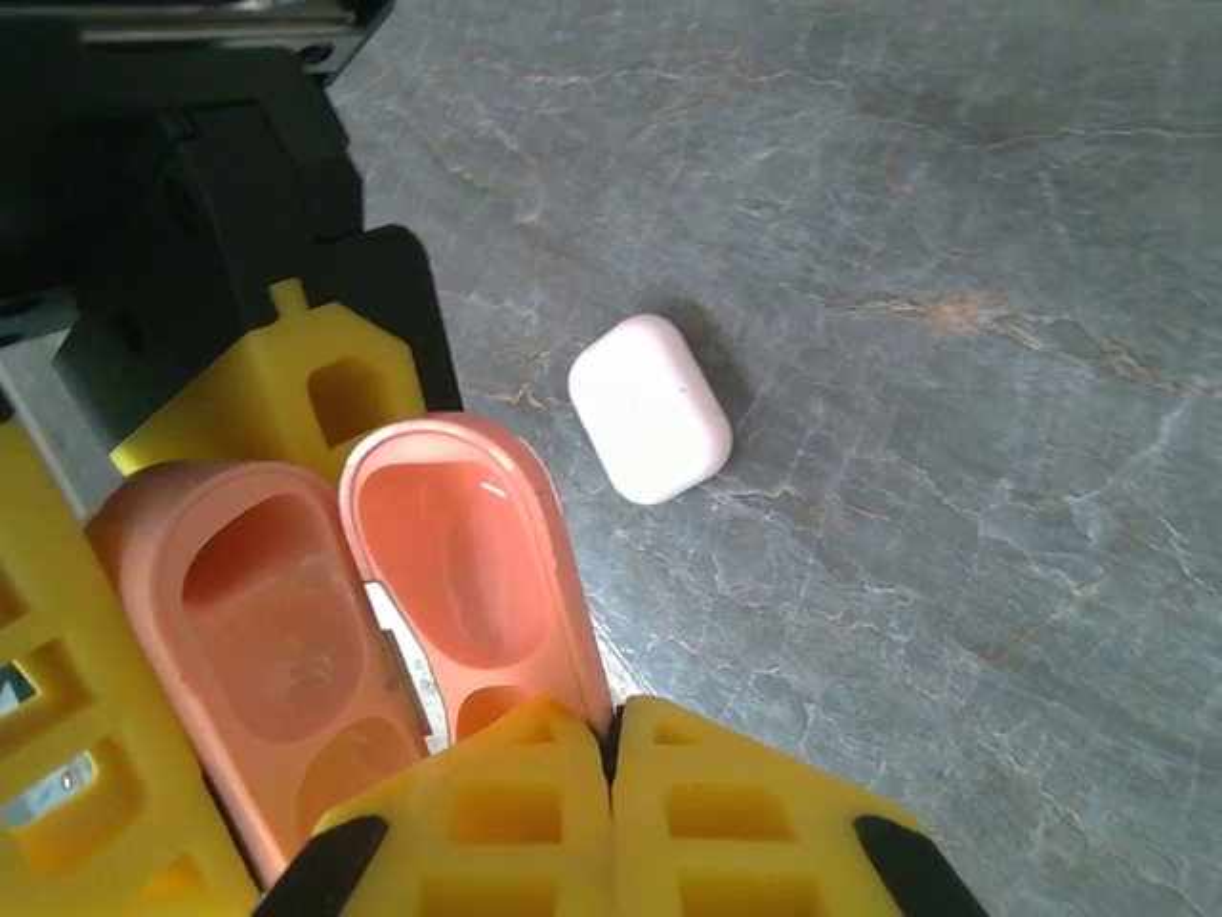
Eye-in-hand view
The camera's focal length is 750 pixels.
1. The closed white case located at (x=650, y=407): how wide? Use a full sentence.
A gripper closing on the closed white case located at (x=650, y=407) needs an opening of about 44 mm.
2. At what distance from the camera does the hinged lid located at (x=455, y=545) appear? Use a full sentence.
The depth of the hinged lid located at (x=455, y=545) is 80 mm.
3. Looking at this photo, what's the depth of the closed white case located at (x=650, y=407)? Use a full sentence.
The estimated depth of the closed white case located at (x=650, y=407) from the camera is 242 mm.
